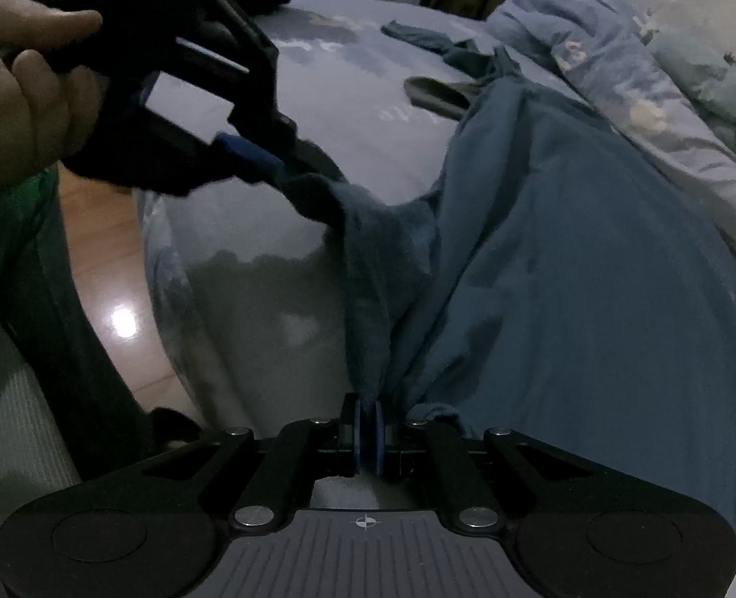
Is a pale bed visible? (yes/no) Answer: yes
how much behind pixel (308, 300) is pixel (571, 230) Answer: 7.0 cm
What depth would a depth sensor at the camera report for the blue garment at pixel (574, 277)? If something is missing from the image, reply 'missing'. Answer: 23.9 cm
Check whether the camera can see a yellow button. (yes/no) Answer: no
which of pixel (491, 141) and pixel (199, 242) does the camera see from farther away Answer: pixel (491, 141)
